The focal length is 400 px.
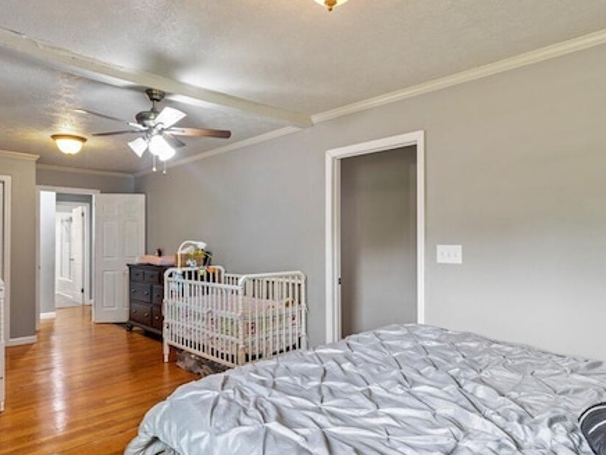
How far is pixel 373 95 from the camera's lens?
3062 millimetres

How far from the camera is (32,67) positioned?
2.32 m

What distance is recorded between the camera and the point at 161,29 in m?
2.00

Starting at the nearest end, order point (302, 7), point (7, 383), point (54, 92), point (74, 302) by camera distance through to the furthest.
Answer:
point (302, 7)
point (54, 92)
point (7, 383)
point (74, 302)

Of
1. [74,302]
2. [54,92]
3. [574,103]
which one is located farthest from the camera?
[74,302]

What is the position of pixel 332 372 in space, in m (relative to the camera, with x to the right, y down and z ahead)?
(0.11, 0.57, 1.59)

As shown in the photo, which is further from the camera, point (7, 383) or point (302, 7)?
point (7, 383)

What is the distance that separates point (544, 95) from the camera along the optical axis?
242cm

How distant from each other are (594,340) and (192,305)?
3008 mm

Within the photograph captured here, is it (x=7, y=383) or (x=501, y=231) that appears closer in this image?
(x=501, y=231)

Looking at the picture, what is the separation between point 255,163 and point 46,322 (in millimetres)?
4345

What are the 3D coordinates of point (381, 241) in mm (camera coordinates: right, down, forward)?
(812, 153, 4297)

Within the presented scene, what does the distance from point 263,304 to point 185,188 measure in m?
2.44

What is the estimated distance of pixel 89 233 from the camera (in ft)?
22.8

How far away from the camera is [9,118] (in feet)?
10.9

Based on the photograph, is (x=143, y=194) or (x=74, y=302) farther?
(x=74, y=302)

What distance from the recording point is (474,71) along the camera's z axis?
264 cm

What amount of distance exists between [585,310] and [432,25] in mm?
1702

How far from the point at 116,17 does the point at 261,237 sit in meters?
2.56

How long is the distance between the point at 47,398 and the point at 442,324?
3.04 m

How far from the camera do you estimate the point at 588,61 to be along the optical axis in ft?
7.50

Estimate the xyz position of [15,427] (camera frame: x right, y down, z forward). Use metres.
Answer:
(-1.92, 1.34, 2.54)

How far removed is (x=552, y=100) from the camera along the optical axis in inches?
94.2
